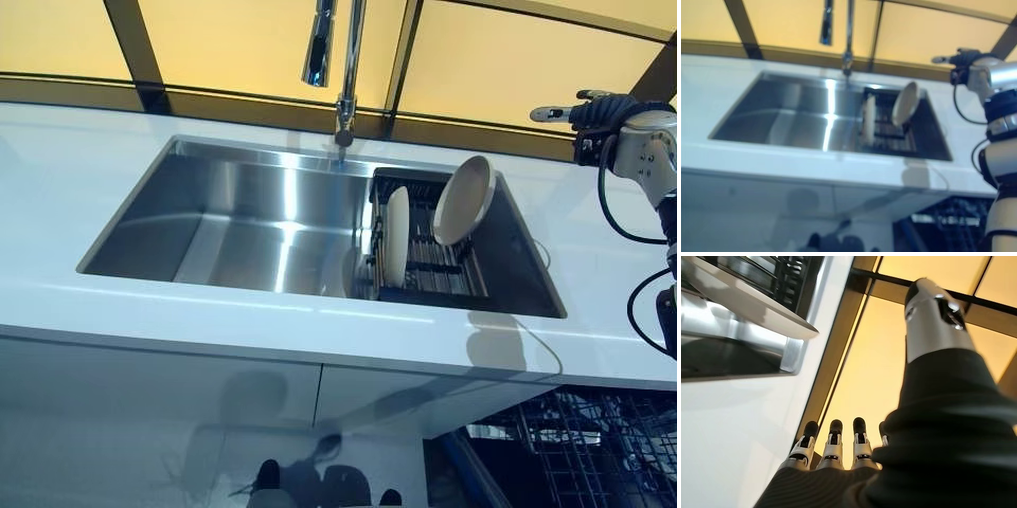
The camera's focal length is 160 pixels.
The range from the camera to the point at [803, 335] is 23.4cm.
Measured in 3D, the distance from the point at [803, 335] to the point at [712, 276] is 10.9cm.
Looking through the camera, the point at [712, 276] is about 15.0cm away.
